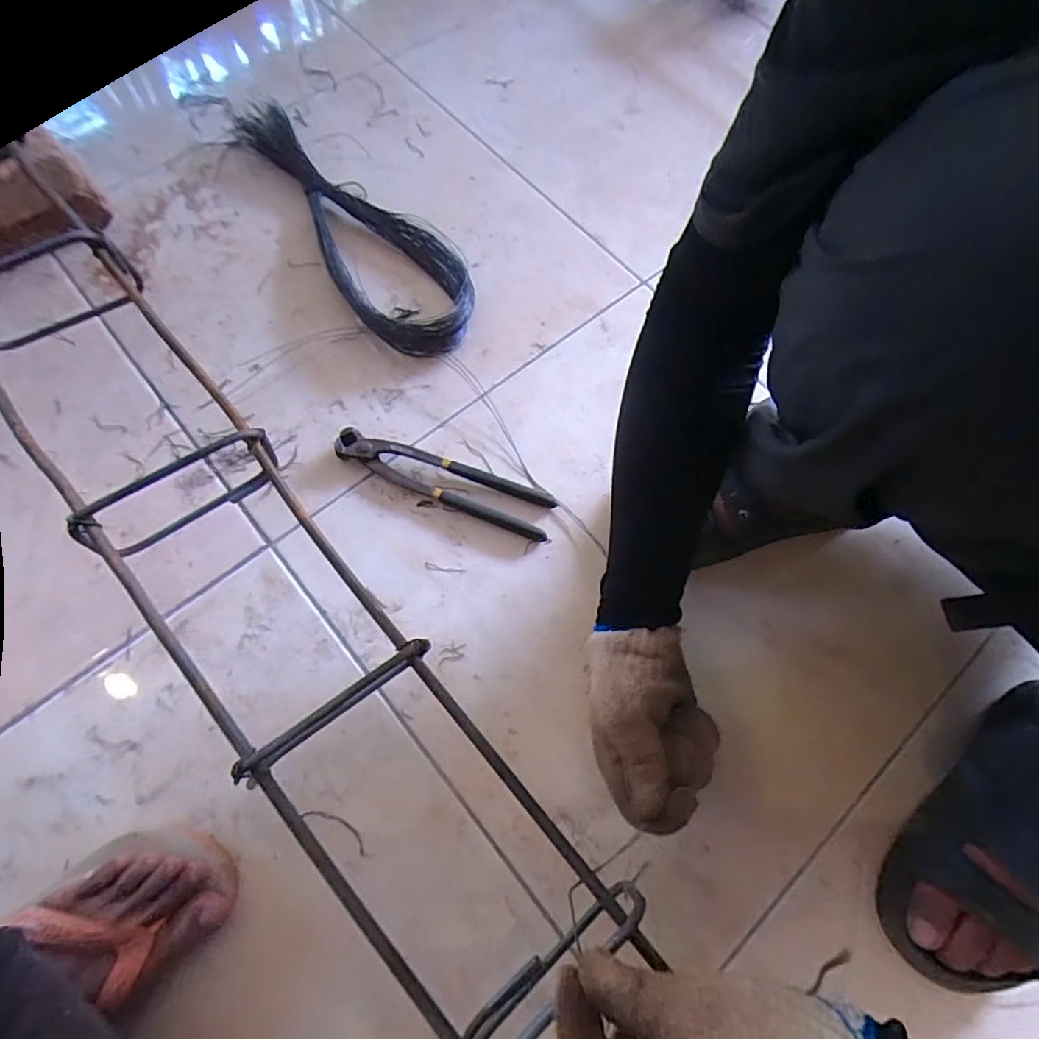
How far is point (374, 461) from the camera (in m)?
0.508
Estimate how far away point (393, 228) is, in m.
0.584
